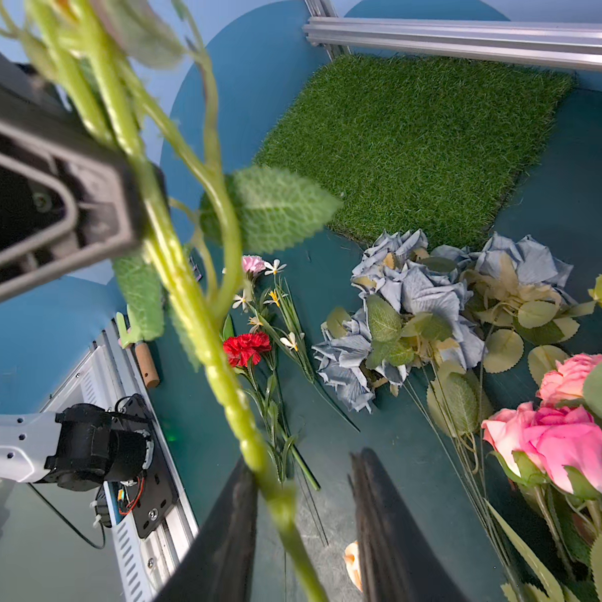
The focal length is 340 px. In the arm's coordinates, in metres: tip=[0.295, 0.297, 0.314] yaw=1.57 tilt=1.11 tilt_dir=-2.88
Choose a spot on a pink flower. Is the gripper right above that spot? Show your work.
Pink flower: pixel (562, 385)
Where the gripper would land: (453, 511)
Gap right in the picture ~ 0.109 m
Gap up in the picture ~ 0.080 m
Picture right, in the arm's axes = (cos(yaw), sin(yaw)) = (cos(1.57), sin(1.57)) = (0.001, 1.000)
Picture up, in the arm's axes = (-sin(yaw), cos(yaw)) = (-1.000, 0.001)
Move = gap right * picture right + gap up * picture up = 0.109 * (0.001, 1.000) + 0.080 * (-1.000, 0.001) = (-0.080, 0.109) m
New position = tip + move = (0.295, 0.297) + (-0.080, 0.109) = (0.215, 0.406) m
Length of the move = sqrt((-0.080)**2 + 0.109**2) = 0.135 m
Lined up (within 0.02 m)? 0.135 >= 0.02, so no
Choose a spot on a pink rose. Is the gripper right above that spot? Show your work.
Pink rose: pixel (562, 440)
Where the gripper would land: (453, 511)
Gap right in the picture ~ 0.094 m
Gap up in the picture ~ 0.040 m
Picture right, in the arm's axes = (cos(yaw), sin(yaw)) = (cos(1.57), sin(1.57)) = (0.001, 1.000)
Picture up, in the arm's axes = (-sin(yaw), cos(yaw)) = (-1.000, 0.001)
Move = gap right * picture right + gap up * picture up = 0.094 * (0.001, 1.000) + 0.040 * (-1.000, 0.001) = (-0.040, 0.094) m
New position = tip + move = (0.295, 0.297) + (-0.040, 0.094) = (0.255, 0.391) m
Length of the move = sqrt((-0.040)**2 + 0.094**2) = 0.102 m
Lined up (within 0.02 m)? 0.102 >= 0.02, so no
